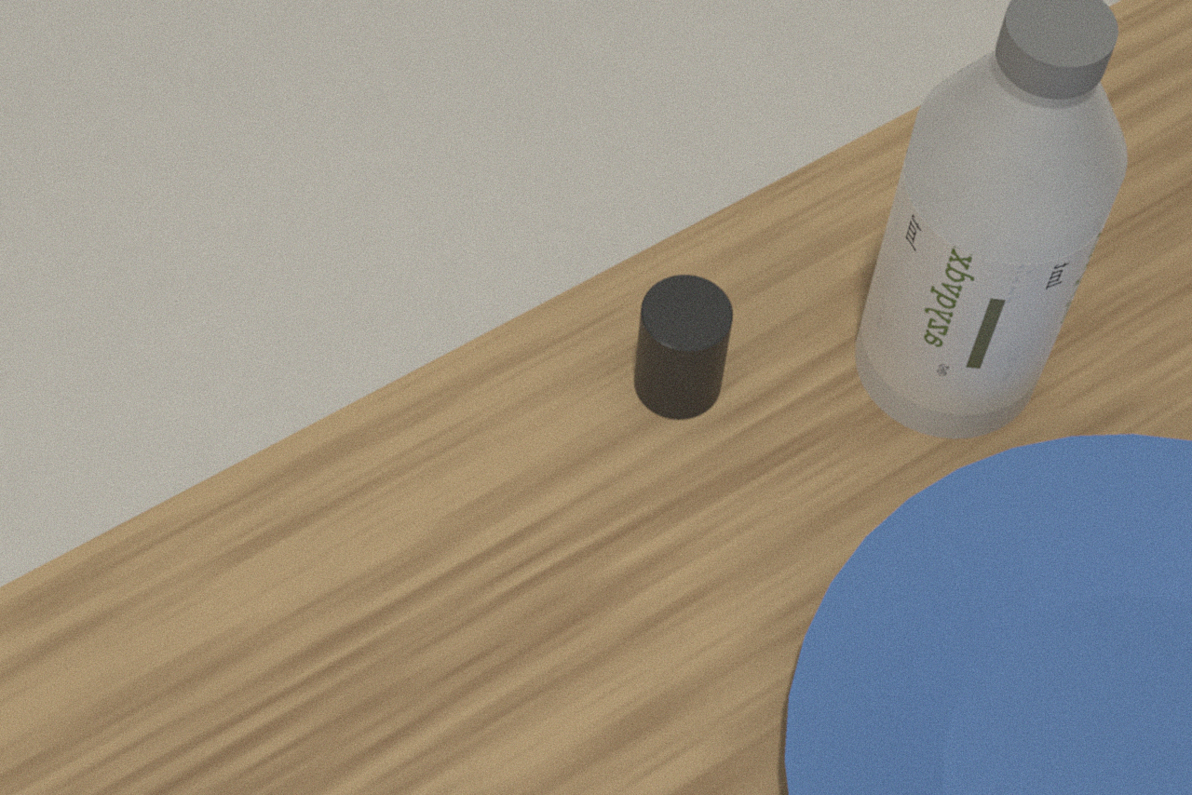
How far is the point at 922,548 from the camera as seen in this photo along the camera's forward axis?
61.0cm

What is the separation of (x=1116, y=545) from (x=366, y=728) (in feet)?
0.784

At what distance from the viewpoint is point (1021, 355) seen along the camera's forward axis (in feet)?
2.009

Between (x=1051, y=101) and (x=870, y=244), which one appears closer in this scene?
(x=1051, y=101)

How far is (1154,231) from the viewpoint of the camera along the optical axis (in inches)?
27.52

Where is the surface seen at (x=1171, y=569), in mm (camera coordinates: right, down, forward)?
(180, 54, 621)

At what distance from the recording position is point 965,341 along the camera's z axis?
60.3 cm

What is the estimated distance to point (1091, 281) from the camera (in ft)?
2.252

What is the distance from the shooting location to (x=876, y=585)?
602mm

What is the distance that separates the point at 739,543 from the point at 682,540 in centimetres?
1.8

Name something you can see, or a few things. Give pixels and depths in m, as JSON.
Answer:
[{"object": "bottle", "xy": [994, 223], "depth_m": 0.554}]

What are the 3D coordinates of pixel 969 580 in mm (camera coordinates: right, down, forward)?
(115, 56, 612)

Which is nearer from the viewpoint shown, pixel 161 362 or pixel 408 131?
pixel 161 362

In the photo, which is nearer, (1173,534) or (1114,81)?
(1173,534)

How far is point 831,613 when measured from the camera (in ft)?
1.948

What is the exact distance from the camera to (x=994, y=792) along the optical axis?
0.583m

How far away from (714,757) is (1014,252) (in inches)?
6.78

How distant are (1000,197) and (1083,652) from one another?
0.150 m
